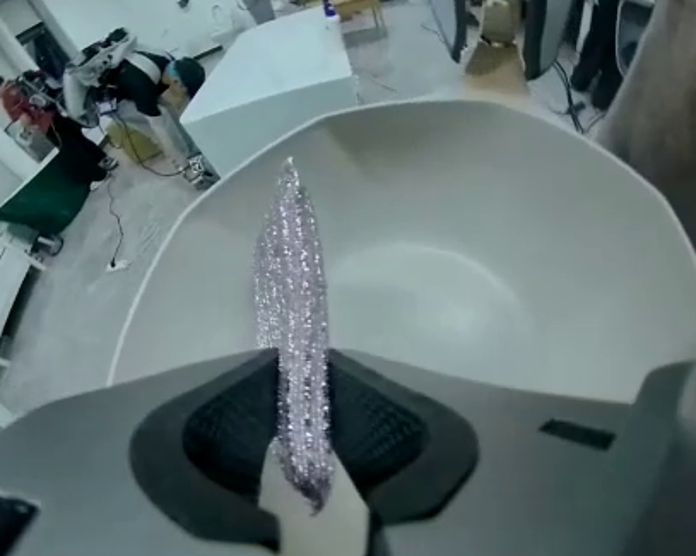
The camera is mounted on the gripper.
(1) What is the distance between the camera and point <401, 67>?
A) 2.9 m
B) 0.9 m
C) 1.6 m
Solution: C
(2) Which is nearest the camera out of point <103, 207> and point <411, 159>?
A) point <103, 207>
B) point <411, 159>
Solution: B
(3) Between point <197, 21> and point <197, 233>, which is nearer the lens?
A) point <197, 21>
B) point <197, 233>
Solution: B
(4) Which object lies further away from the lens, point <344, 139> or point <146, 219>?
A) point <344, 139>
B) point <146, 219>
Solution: B
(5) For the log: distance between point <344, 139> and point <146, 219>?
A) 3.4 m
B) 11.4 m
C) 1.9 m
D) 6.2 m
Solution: C
